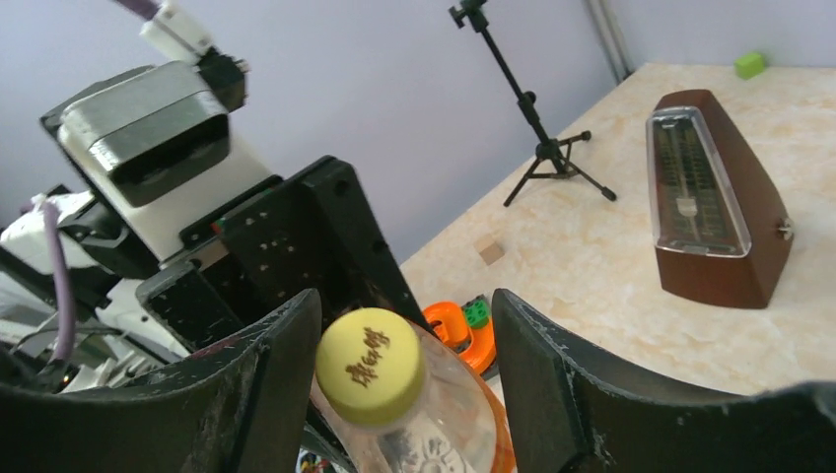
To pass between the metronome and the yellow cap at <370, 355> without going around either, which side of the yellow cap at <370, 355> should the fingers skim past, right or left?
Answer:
right
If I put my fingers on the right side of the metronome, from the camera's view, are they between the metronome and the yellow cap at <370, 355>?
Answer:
no
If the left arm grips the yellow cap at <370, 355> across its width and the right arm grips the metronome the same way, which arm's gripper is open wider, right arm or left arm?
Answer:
right arm
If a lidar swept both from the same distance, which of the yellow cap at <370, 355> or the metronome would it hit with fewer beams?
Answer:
the yellow cap
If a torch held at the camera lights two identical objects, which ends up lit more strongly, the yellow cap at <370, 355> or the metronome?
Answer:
the yellow cap
